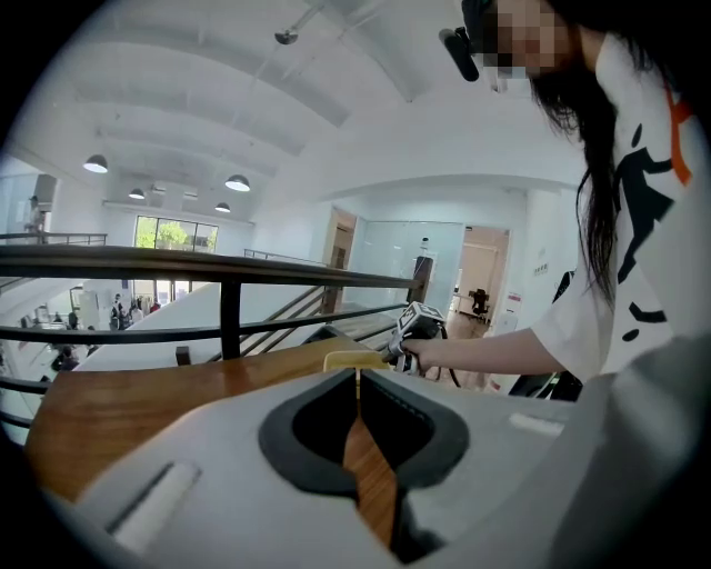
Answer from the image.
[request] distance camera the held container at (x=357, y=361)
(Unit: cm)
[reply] around 48.2 cm
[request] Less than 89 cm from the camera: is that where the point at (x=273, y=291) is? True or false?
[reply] false
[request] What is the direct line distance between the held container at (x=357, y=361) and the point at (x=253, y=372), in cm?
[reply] around 29.6 cm
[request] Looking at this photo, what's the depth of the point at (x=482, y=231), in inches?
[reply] around 167.4 in
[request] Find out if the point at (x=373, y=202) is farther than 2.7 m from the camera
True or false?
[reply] true
